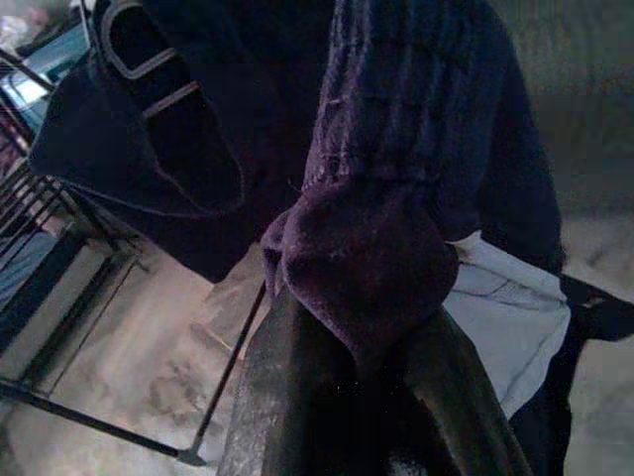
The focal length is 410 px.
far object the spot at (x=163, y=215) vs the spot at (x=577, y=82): spot at (x=577, y=82)
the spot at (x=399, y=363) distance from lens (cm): 6
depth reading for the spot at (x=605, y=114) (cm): 58
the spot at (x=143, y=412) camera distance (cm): 97
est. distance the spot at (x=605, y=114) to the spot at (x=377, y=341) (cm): 69
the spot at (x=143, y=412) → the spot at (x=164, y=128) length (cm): 82
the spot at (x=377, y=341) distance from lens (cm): 6
